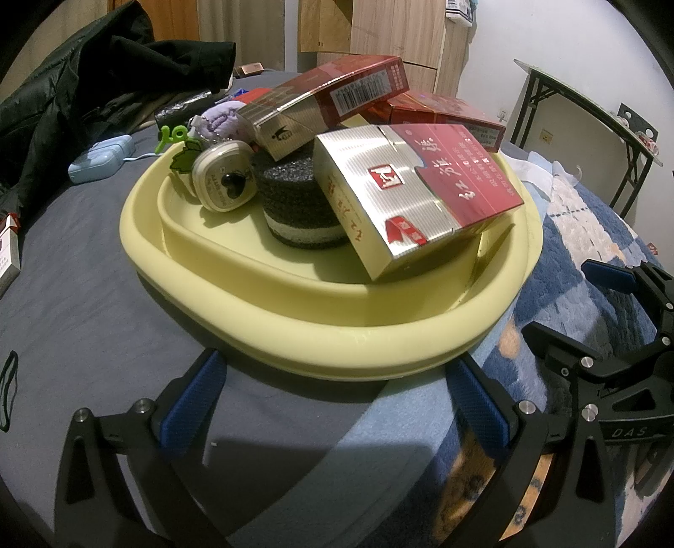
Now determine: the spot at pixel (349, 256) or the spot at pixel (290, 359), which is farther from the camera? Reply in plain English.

In this photo, of the spot at pixel (349, 256) and the spot at pixel (290, 359), the more distant one is the spot at pixel (349, 256).

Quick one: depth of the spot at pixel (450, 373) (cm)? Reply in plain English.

The spot at pixel (450, 373) lies at roughly 9.8 centimeters from the camera.

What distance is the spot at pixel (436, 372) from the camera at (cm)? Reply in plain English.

Relative to the camera, the spot at pixel (436, 372) sits at a depth of 10.2 centimeters.

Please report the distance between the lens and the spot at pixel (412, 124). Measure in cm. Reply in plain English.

The distance from the camera to the spot at pixel (412, 124) comes out to 9.6 centimeters.

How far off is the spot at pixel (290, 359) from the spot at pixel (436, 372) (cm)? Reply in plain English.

The real-world distance between the spot at pixel (436, 372) and the spot at pixel (290, 359) is approximately 6.7 centimeters.

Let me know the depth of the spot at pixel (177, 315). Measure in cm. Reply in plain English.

From the viewpoint of this photo, the spot at pixel (177, 315) is 11.5 centimeters away.

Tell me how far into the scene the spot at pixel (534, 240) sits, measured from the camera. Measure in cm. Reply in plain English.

The range from the camera to the spot at pixel (534, 240) is 11.1 centimeters.

